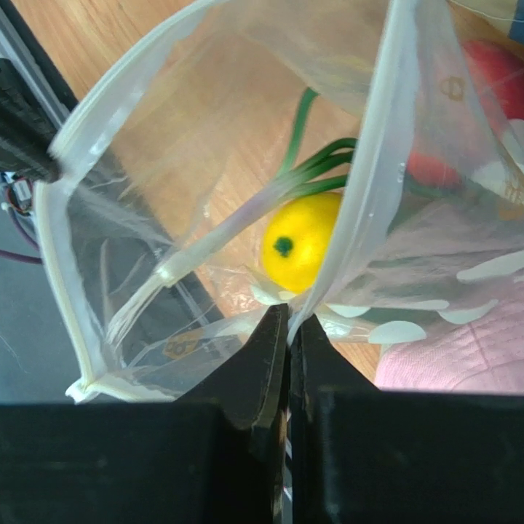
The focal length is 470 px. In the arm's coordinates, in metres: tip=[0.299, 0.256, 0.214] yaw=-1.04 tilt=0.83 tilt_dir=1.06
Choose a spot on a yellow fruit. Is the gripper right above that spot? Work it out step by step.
Yellow fruit: at (299, 240)
Where the gripper would land: (433, 236)
Gap right in the image ≈ -0.065 m
Gap up in the image ≈ 0.002 m
Image right, in the arm's axes = (cos(yaw), sin(yaw)) = (cos(-1.04), sin(-1.04)) = (0.506, -0.862)
Image up, in the arm's axes = (-sin(yaw), cos(yaw)) = (0.862, 0.506)
Move = gap right · image right + gap up · image up = -0.065 · (0.506, -0.862) + 0.002 · (0.862, 0.506) = (-0.031, 0.057) m
Target = tip + move = (0.299, 0.256) + (-0.031, 0.057) = (0.268, 0.313) m
Distance to move = √((-0.031)² + 0.057²) = 0.065 m
Lined up (within 0.02 m)? 0.065 ≥ 0.02, so no
